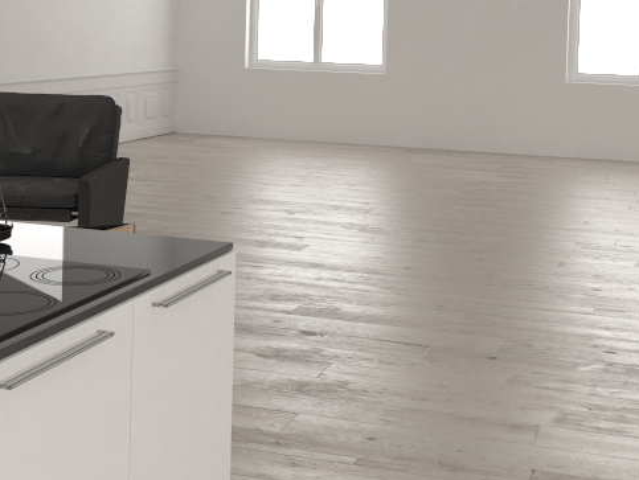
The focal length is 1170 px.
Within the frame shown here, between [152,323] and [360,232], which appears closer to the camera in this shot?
[152,323]

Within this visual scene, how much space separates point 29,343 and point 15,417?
131 mm

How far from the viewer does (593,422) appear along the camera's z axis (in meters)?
4.49

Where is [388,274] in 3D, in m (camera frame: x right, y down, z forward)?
(0.40, 0.19, 6.86)

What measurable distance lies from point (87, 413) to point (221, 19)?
38.8 feet

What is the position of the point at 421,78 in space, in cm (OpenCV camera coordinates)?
(116, -183, 1321)

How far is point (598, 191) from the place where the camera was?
1036 centimetres

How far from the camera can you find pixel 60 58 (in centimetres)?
1157

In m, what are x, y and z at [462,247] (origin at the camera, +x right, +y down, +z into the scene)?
(0.93, 0.05, 7.68)

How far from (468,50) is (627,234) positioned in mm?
5145

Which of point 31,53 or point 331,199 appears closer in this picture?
point 331,199

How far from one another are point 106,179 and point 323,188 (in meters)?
3.72

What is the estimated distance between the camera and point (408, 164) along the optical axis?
1182 cm

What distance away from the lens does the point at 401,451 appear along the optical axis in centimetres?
416

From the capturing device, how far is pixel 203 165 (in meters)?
11.3

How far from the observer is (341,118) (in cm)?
1360

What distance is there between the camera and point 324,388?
4.80 meters

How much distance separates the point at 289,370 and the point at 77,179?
2319 mm

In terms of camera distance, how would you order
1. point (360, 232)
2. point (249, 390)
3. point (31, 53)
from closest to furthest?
point (249, 390) < point (360, 232) < point (31, 53)

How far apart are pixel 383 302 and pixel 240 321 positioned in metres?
0.85

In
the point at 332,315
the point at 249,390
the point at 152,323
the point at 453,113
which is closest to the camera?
the point at 152,323

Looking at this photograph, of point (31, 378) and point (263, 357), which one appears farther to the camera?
point (263, 357)

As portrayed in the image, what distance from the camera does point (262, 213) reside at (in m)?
8.75
